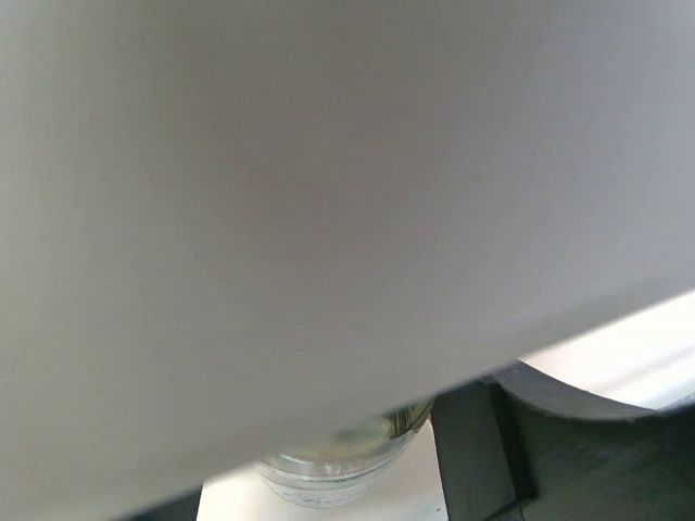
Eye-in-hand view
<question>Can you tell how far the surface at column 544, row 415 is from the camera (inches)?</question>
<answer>2.4 in.</answer>
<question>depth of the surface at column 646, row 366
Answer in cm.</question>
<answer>About 22.4 cm from the camera.</answer>
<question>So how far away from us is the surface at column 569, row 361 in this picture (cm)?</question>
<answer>Around 22.5 cm.</answer>
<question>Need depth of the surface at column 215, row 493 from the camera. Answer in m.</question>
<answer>Looks like 0.184 m.</answer>
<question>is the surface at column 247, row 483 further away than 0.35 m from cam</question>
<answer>No.</answer>
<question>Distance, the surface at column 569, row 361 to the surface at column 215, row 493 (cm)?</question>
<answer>Estimated: 18.7 cm.</answer>
